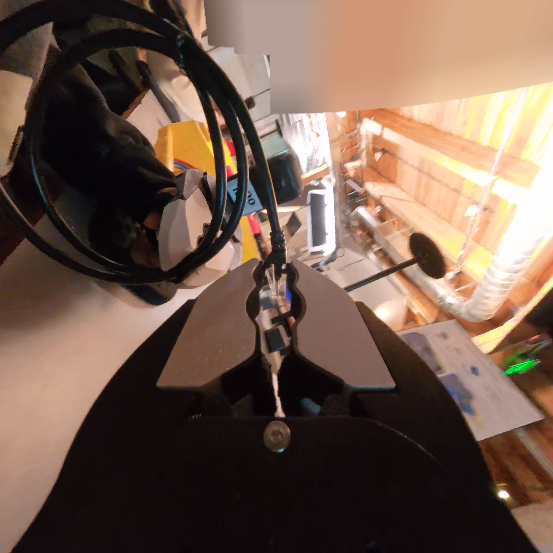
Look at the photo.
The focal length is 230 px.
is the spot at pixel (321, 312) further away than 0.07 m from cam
yes
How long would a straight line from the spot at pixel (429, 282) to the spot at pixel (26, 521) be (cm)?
405.8 cm
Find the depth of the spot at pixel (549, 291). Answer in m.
1.500 m
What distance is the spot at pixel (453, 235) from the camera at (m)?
3.451 m
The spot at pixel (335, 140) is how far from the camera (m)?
4.757 m
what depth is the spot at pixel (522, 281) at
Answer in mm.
2681 mm
